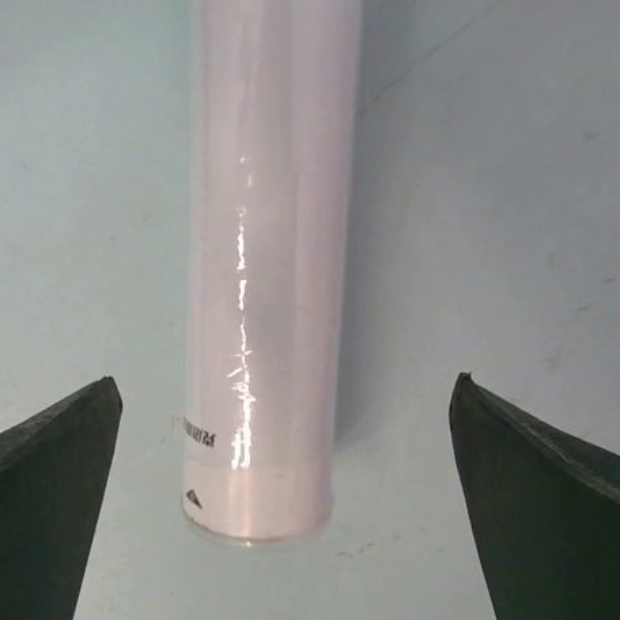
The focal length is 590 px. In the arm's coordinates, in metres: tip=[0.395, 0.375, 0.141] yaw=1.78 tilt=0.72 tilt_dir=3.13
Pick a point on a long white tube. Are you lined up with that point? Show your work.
Long white tube: pixel (272, 272)
Where the gripper would land if lowered vertically: (247, 336)
Gap right in the image ≈ 0.010 m
Gap up in the image ≈ 0.023 m
Image right, in the arm's axes = (cos(yaw), sin(yaw)) = (cos(1.78), sin(1.78)) = (-0.208, 0.978)
Image up, in the arm's axes = (-sin(yaw), cos(yaw)) = (-0.978, -0.208)
Move = gap right × image right + gap up × image up = 0.010 × (-0.208, 0.978) + 0.023 × (-0.978, -0.208) = (-0.025, 0.005) m
New position = tip + move = (0.395, 0.375) + (-0.025, 0.005) = (0.370, 0.380) m
Distance to move = √((-0.025)² + 0.005²) = 0.025 m
Lined up (within 0.02 m)? 0.025 ≥ 0.02, so no
